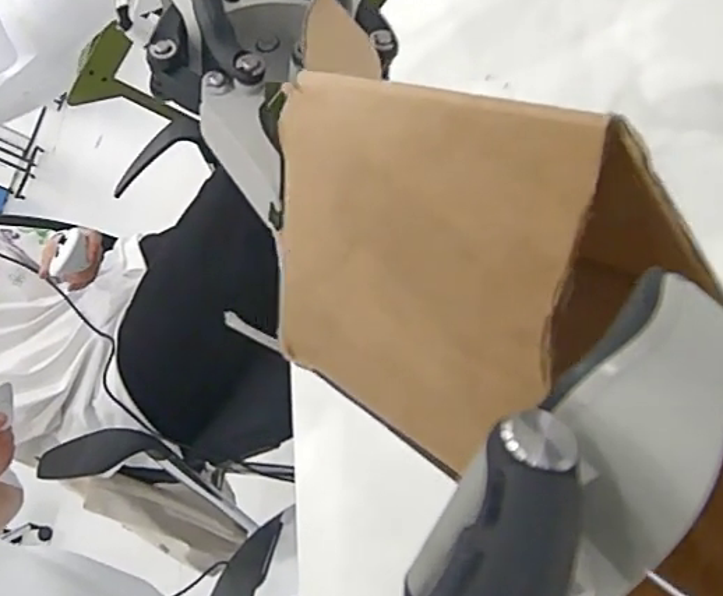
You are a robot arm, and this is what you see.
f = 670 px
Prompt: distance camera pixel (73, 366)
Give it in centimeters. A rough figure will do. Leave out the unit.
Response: 86

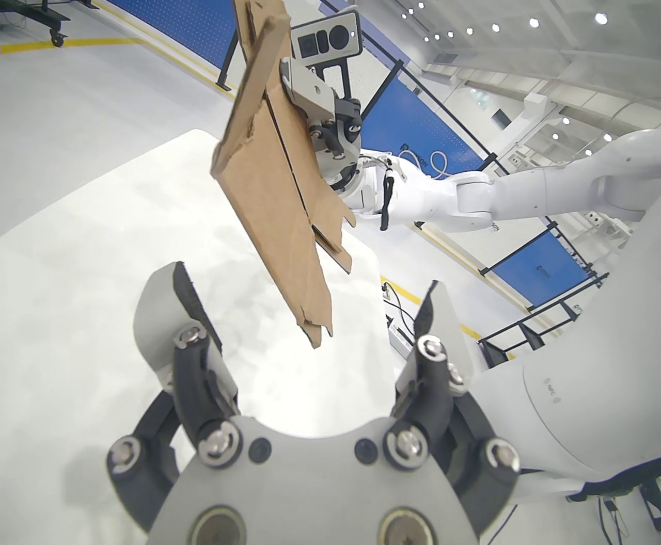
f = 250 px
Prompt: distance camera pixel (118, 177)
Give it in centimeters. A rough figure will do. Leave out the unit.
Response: 37

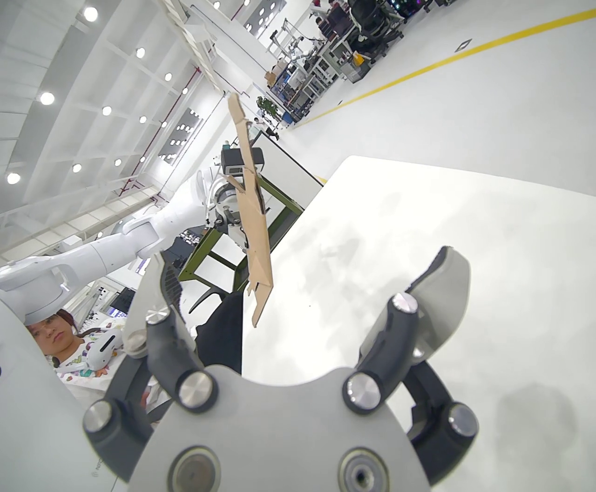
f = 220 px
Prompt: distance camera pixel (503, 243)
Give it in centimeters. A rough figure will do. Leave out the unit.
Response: 23

